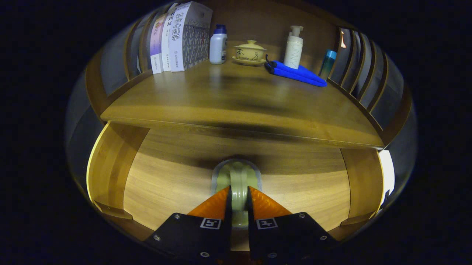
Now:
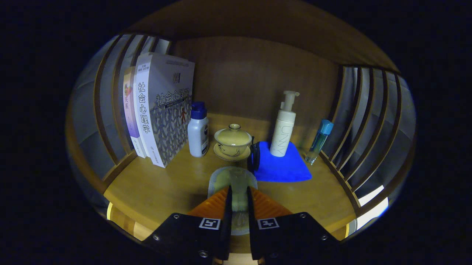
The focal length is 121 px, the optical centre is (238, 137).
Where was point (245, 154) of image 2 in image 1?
[262, 60]
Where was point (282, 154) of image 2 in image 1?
[295, 67]
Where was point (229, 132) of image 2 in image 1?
[247, 44]
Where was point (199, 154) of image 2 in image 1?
[218, 60]
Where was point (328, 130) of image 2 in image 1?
[332, 55]
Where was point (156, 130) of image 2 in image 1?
[184, 37]
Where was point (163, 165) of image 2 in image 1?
[182, 69]
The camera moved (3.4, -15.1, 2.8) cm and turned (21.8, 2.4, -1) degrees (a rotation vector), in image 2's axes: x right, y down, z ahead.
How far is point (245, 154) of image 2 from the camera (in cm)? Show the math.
Same point in image 1: (262, 60)
Lens distortion: too large to triangulate
Estimated depth ≈ 27.5 cm
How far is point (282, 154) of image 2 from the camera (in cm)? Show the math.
Same point in image 1: (295, 67)
Lens distortion: too large to triangulate
Estimated depth ≈ 28.3 cm
